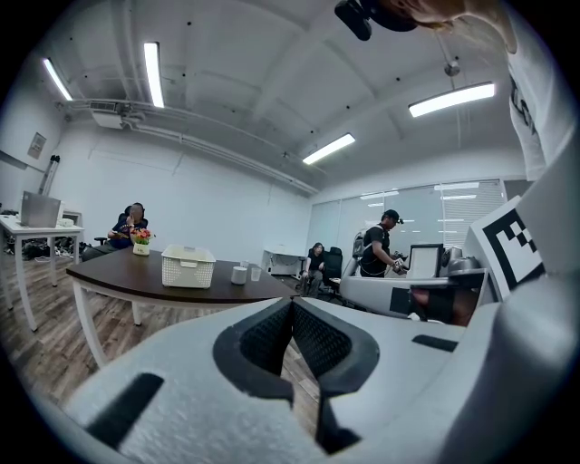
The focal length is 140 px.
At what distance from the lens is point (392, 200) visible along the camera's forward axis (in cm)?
220.1

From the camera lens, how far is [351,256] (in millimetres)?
2756

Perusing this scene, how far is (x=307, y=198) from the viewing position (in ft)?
14.32

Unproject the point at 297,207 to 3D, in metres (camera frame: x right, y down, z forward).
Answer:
(0.255, -0.710, 4.145)

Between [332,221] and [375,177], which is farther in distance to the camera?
[332,221]

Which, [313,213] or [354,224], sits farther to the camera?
[313,213]

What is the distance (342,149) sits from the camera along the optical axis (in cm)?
304.5

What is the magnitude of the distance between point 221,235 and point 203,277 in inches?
107.99

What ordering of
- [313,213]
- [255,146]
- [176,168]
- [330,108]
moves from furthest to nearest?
[313,213] → [255,146] → [176,168] → [330,108]

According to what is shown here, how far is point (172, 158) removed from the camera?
2.35 meters

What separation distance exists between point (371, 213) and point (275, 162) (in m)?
2.75

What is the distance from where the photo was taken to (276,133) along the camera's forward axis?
306.6 centimetres

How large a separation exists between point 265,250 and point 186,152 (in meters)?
3.20

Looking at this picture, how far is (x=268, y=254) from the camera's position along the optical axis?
365.1 centimetres

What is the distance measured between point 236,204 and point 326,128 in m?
2.77

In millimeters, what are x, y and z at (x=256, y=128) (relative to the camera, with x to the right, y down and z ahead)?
(-830, -2612, 2961)

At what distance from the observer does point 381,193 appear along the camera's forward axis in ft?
7.90
